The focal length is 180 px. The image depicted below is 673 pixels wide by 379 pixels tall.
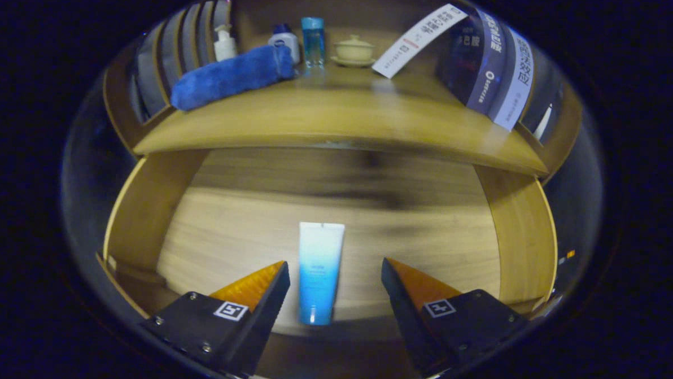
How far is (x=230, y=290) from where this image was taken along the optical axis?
8.1 centimetres

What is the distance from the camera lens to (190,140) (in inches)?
4.86

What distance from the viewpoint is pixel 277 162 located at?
26.9cm

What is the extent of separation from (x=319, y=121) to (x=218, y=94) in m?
0.160

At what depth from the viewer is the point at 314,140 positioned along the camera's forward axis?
0.119 meters

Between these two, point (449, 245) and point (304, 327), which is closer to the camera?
point (304, 327)

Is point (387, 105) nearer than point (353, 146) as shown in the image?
No

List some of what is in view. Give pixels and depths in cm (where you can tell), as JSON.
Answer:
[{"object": "countertop", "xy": [332, 120], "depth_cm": 13.0}, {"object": "saucer", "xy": [354, 63], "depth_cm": 24.4}, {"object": "blue cap", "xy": [282, 29]}, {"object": "rolled blue towel", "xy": [228, 78], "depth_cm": 15.0}, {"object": "clear blue bottle", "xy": [313, 40]}, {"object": "white pump bottle", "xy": [224, 42]}]

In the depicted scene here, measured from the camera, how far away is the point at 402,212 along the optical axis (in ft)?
0.721

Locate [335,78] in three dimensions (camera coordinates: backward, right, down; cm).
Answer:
(-20.7, -0.1, -17.1)

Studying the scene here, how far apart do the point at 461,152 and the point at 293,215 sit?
0.191 meters

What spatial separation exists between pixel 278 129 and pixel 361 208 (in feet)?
0.476

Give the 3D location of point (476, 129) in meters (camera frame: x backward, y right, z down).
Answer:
(-0.141, 0.146, -0.074)

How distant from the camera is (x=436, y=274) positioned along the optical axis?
0.548 feet

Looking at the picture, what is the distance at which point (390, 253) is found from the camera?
18.7 cm

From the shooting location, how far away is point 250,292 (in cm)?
8.2

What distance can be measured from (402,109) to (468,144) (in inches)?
2.73

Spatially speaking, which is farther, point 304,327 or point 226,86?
point 226,86
